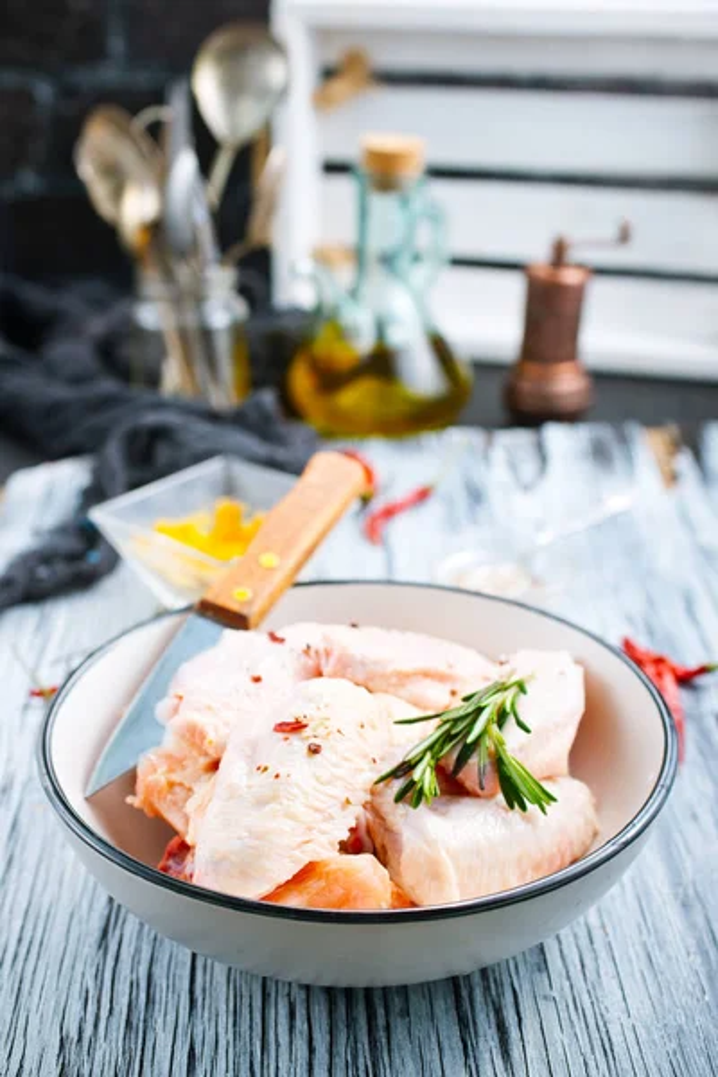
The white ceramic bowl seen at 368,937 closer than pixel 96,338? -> yes
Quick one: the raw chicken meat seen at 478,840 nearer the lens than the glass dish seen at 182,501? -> yes
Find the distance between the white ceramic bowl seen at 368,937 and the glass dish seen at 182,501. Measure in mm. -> It's about 340mm.
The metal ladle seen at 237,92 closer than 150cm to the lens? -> yes
